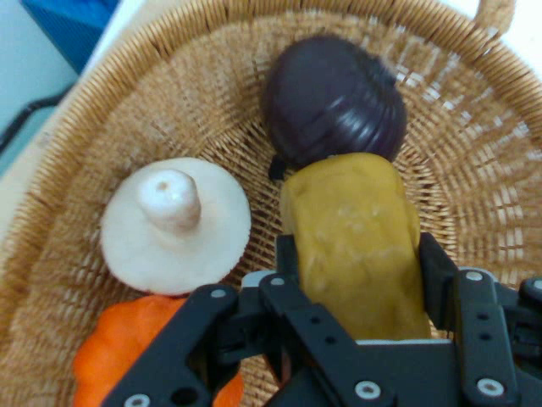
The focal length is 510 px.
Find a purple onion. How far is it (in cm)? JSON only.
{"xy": [334, 97], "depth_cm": 24.1}
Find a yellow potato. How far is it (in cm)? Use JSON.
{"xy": [356, 246], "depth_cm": 17.9}
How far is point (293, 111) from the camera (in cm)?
24.8
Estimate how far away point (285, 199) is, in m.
0.208
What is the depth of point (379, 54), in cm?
29.7
